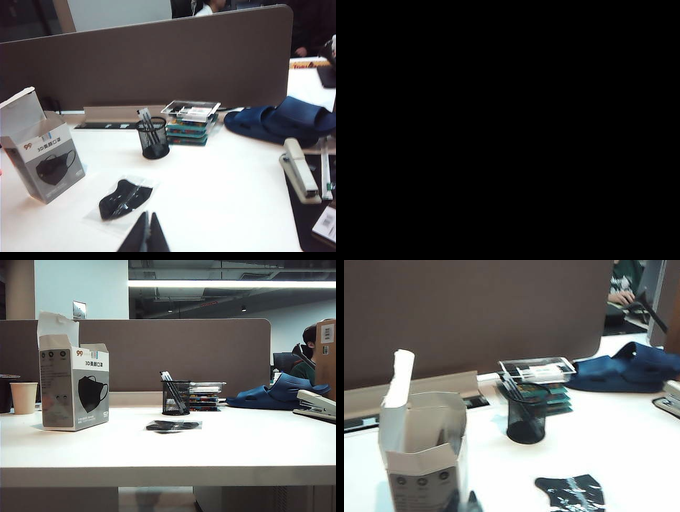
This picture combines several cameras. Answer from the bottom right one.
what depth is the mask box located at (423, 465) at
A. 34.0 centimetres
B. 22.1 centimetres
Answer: A. 34.0 centimetres
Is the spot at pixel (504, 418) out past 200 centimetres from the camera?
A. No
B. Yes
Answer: A. No
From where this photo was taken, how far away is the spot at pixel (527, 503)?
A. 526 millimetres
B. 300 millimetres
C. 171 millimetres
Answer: A. 526 millimetres
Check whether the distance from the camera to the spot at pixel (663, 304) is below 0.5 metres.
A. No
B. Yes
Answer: A. No
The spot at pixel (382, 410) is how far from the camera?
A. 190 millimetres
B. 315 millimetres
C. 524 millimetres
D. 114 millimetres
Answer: B. 315 millimetres
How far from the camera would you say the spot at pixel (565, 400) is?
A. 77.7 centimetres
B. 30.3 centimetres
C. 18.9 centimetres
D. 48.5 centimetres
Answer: A. 77.7 centimetres
